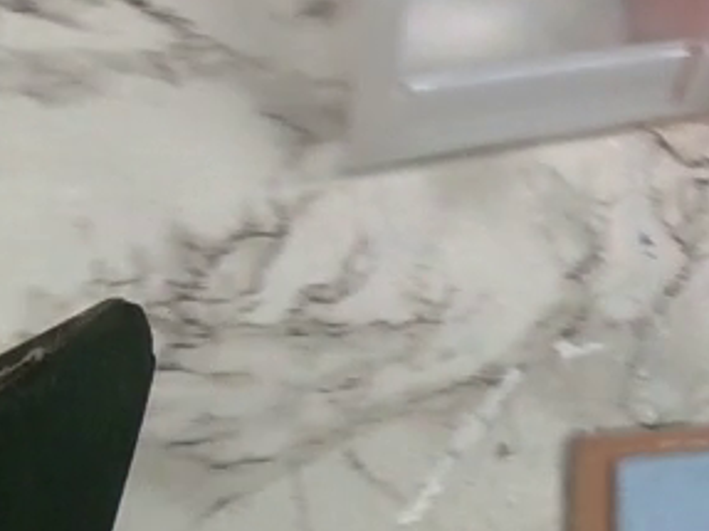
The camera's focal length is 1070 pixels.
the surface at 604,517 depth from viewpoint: 34.4 cm
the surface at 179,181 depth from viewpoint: 31.8 cm
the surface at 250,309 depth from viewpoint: 32.3 cm
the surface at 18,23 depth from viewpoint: 30.7 cm
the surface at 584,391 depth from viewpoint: 34.7 cm
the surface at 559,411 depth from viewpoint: 34.5 cm
